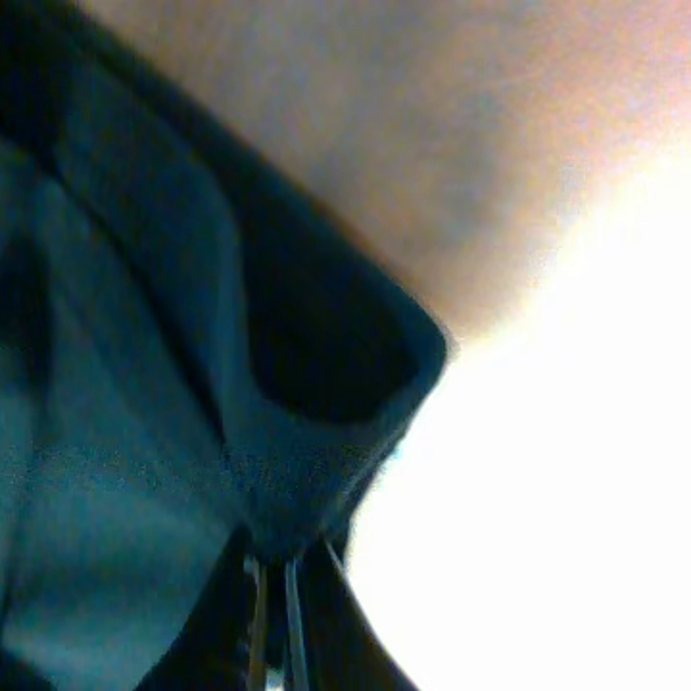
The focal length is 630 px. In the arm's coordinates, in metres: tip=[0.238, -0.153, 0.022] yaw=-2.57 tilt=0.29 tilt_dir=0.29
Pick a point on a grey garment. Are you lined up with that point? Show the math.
Grey garment: at (185, 444)
Going straight down, the gripper lands at: (316, 471)
Gap right in the image: about -0.028 m
Gap up in the image: about 0.001 m
Image right, in the arm's axes = (cos(yaw), sin(yaw)) = (cos(-2.57), sin(-2.57)) = (-0.841, -0.541)
Image up, in the arm's axes = (-sin(yaw), cos(yaw)) = (0.541, -0.841)
Move = gap right * image right + gap up * image up = -0.028 * (-0.841, -0.541) + 0.001 * (0.541, -0.841) = (0.024, 0.014) m
New position = tip + move = (0.238, -0.153) + (0.024, 0.014) = (0.262, -0.139) m
Distance to move = sqrt(0.024^2 + 0.014^2) = 0.028 m
Lined up (within 0.02 m)? 0.028 >= 0.02, so no
